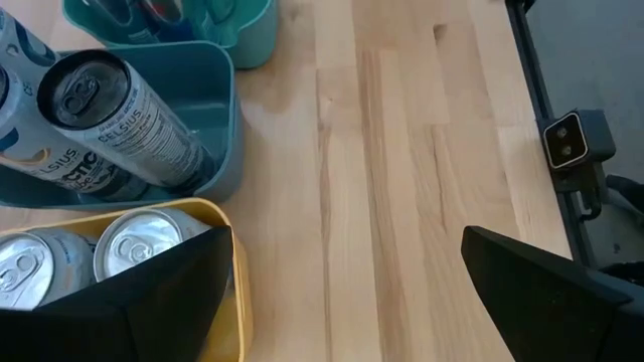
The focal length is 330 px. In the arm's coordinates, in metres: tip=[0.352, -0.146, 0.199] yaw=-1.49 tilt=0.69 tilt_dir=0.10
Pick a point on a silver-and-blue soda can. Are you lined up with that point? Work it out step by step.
Silver-and-blue soda can: pixel (126, 14)
Spot straight below the gripper: (340, 279)
Gap right in the image ~ -0.211 m
Gap up in the image ~ 0.251 m
Image right, in the arm's axes = (cos(yaw), sin(yaw)) = (cos(-1.49), sin(-1.49)) = (0.081, -0.997)
Image up, in the arm's axes = (-sin(yaw), cos(yaw)) = (0.997, 0.081)
Move = gap right * image right + gap up * image up = -0.211 * (0.081, -0.997) + 0.251 * (0.997, 0.081) = (0.233, 0.231) m
Target = tip + move = (0.352, -0.146) + (0.233, 0.231) = (0.585, 0.085) m
Distance to move = sqrt(0.233**2 + 0.231**2) = 0.328 m
Lined up (within 0.02 m)? 0.328 >= 0.02, so no
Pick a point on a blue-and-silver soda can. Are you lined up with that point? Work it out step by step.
Blue-and-silver soda can: pixel (102, 106)
Spot straight below the gripper: (340, 279)
Gap right in the image ~ -0.140 m
Gap up in the image ~ 0.088 m
Image right, in the arm's axes = (cos(yaw), sin(yaw)) = (cos(-1.49), sin(-1.49)) = (0.081, -0.997)
Image up, in the arm's axes = (-sin(yaw), cos(yaw)) = (0.997, 0.081)
Move = gap right * image right + gap up * image up = -0.140 * (0.081, -0.997) + 0.088 * (0.997, 0.081) = (0.076, 0.147) m
Target = tip + move = (0.352, -0.146) + (0.076, 0.147) = (0.428, 0.001) m
Distance to move = sqrt(0.076**2 + 0.147**2) = 0.165 m
Lined up (within 0.02 m)? 0.165 >= 0.02, so no
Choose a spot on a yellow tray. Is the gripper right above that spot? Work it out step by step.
Yellow tray: pixel (224, 347)
Spot straight below the gripper: (340, 279)
Gap right in the image ~ -0.103 m
Gap up in the image ~ -0.058 m
Image right, in the arm's axes = (cos(yaw), sin(yaw)) = (cos(-1.49), sin(-1.49)) = (0.081, -0.997)
Image up, in the arm's axes = (-sin(yaw), cos(yaw)) = (0.997, 0.081)
Move = gap right * image right + gap up * image up = -0.103 * (0.081, -0.997) + (-0.058) * (0.997, 0.081) = (-0.066, 0.098) m
Target = tip + move = (0.352, -0.146) + (-0.066, 0.098) = (0.286, -0.048) m
Distance to move = sqrt((-0.066)**2 + 0.098**2) = 0.118 m
Lined up (within 0.02 m)? 0.118 >= 0.02, so no
